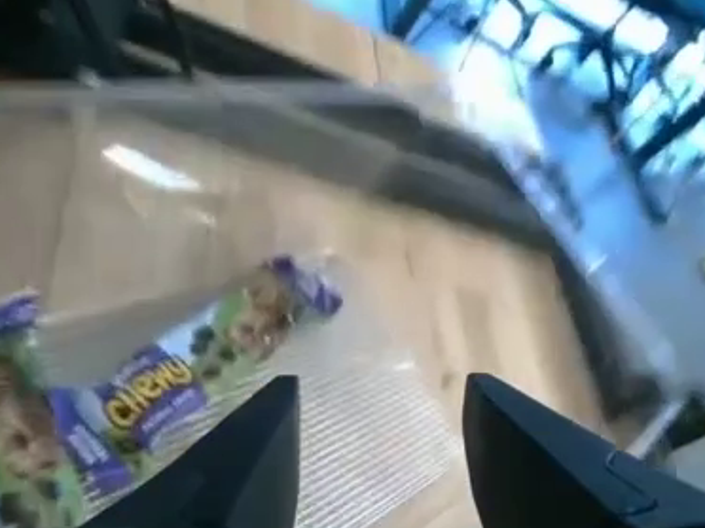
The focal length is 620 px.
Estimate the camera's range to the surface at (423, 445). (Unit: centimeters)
28.3 centimeters.
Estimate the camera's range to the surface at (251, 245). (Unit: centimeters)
29.8 centimeters.
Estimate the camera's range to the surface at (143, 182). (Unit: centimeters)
28.6 centimeters.
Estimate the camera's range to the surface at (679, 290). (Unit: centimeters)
251.8 centimeters.
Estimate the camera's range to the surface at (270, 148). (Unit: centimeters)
34.6 centimeters.
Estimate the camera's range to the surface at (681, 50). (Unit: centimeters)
322.3 centimeters.
